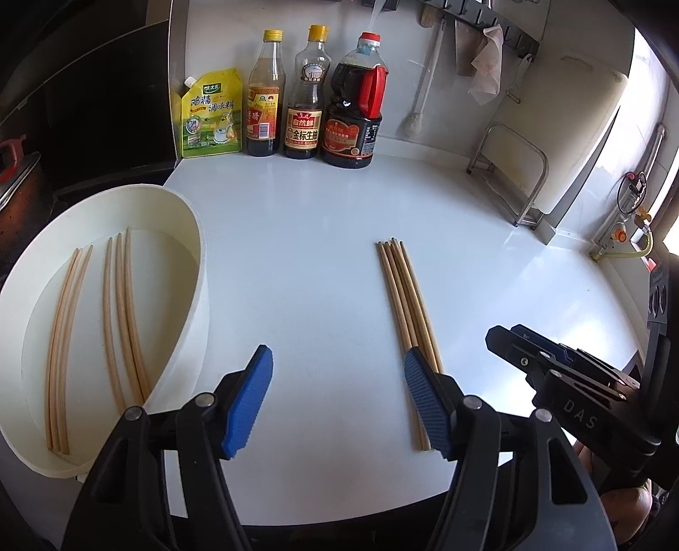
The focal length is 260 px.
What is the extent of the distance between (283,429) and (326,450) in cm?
3.6

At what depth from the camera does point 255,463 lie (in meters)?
0.152

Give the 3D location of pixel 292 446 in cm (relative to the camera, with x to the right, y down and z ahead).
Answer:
(-3.5, 12.2, 16.6)

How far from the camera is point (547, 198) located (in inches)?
14.18

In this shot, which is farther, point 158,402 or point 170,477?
point 170,477

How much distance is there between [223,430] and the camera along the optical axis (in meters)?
0.066

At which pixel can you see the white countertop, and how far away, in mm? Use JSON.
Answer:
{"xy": [297, 263], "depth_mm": 280}

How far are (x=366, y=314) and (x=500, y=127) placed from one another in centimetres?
54.8

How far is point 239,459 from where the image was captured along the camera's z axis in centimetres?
15.1

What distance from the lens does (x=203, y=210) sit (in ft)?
1.030

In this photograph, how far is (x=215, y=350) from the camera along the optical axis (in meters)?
0.203

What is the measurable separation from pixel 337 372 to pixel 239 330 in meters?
0.094

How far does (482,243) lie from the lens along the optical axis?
372 mm

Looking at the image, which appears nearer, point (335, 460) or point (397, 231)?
point (335, 460)

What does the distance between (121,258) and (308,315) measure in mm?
218

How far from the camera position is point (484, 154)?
505 mm

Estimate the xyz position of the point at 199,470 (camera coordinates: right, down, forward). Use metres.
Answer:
(-0.035, 0.046, 0.045)

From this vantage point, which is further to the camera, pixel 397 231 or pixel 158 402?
pixel 397 231

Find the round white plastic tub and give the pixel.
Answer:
(193, 237)
